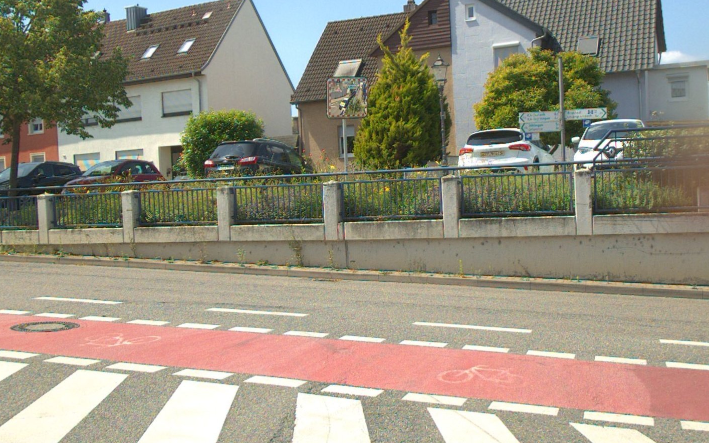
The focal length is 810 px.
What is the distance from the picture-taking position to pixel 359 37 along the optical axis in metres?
41.9

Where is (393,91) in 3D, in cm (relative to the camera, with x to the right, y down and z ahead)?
(157, -507, 3290)

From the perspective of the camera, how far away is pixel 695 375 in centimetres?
757

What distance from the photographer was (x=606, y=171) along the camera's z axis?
1709 cm

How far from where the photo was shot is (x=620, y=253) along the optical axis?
1517 centimetres

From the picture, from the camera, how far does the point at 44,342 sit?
8412mm

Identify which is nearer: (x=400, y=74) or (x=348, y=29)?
(x=400, y=74)

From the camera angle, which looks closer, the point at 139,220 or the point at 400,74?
the point at 139,220

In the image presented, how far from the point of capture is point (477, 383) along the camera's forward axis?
7094 mm

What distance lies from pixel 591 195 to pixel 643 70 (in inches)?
803

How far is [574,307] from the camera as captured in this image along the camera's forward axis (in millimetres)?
12218

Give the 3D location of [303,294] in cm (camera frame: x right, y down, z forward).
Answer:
(-84, 113, 1322)

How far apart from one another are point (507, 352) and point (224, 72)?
39.0 meters

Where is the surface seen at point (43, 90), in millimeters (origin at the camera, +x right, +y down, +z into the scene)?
(-8372, -3357, 21821)

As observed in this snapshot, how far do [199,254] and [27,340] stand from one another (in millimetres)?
9649

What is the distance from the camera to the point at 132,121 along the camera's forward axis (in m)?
46.8

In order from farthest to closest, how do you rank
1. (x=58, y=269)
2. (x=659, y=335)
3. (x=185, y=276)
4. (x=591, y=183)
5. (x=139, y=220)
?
(x=139, y=220)
(x=58, y=269)
(x=185, y=276)
(x=591, y=183)
(x=659, y=335)

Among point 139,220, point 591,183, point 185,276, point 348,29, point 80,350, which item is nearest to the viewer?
point 80,350

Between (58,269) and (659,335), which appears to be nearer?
(659,335)

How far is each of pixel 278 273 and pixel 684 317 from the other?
329 inches

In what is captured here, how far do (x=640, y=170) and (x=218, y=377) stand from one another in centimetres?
1144

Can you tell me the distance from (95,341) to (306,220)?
9.01 metres

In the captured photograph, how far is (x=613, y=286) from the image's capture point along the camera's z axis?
14729mm
